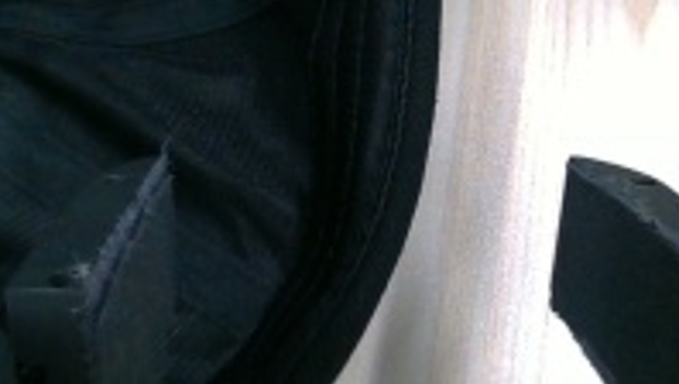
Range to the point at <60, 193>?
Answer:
6.6 inches.
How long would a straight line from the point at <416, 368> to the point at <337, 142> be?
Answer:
2.0 inches.
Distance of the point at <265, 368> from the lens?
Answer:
5.1 inches.
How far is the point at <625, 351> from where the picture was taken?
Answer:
3.5 inches.
